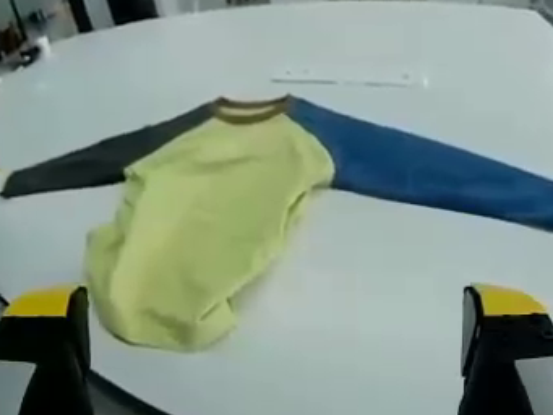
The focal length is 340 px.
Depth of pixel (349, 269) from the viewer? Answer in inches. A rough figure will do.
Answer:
13in
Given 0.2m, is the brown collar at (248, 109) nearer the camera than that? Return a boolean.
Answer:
False
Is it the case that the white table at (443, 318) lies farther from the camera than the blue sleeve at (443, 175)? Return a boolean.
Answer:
False
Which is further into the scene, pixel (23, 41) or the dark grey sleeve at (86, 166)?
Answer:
Pixel (23, 41)
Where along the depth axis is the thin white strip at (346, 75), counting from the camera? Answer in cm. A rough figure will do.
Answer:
61cm
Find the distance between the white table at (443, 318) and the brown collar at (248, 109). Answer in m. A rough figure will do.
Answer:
0.43m
